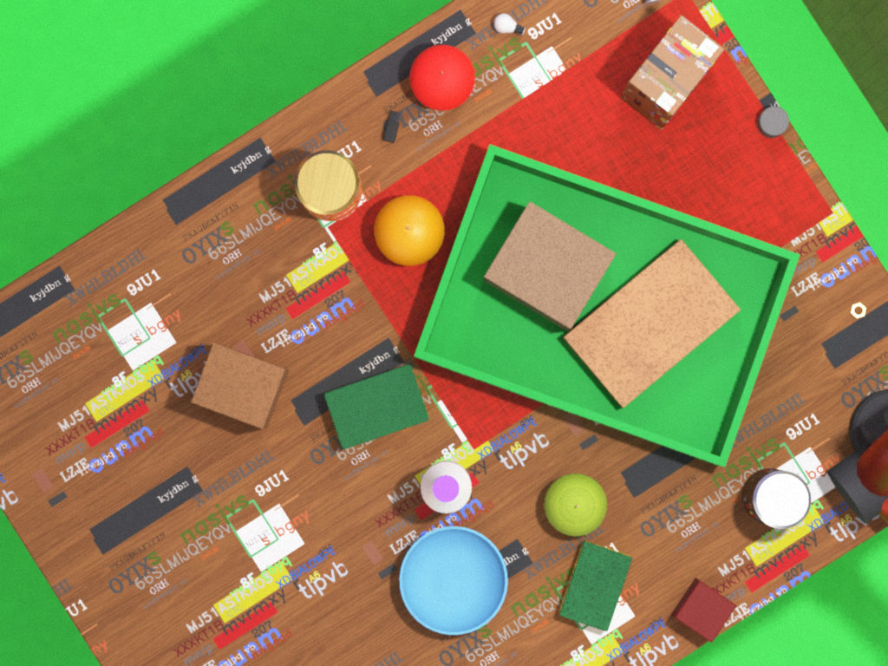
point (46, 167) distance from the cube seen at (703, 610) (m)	1.3
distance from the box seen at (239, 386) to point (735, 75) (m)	0.7
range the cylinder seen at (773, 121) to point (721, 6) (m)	0.8
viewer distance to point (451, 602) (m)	3.0
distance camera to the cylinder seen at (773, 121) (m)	3.0
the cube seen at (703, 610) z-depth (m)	2.9
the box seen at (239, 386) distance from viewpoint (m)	2.9
